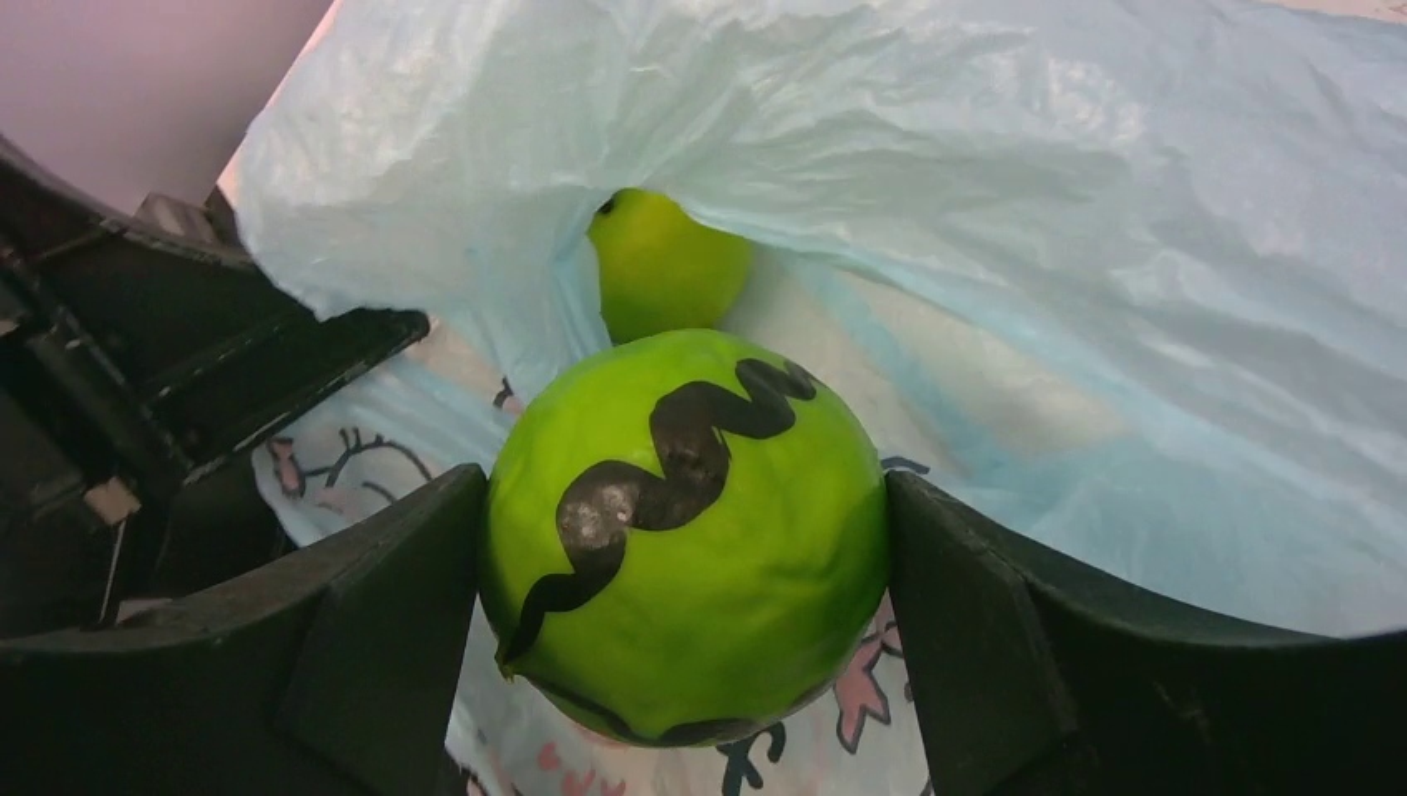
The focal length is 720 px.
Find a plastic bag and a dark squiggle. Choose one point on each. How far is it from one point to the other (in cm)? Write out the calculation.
Plastic bag: pixel (1077, 352), depth ~ 21.8 cm
Dark squiggle: pixel (618, 498), depth ~ 11.2 cm
Gap across the image ~ 13.1 cm
Depth gap = 21.8 - 11.2 = 10.6 cm
Distance = sqrt(gap across the image**2 + depth gap**2) = sqrt(13.1**2 + 10.6**2) = 16.9 cm
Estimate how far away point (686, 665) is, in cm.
11.1
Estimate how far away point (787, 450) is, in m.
0.12
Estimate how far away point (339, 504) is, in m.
0.23
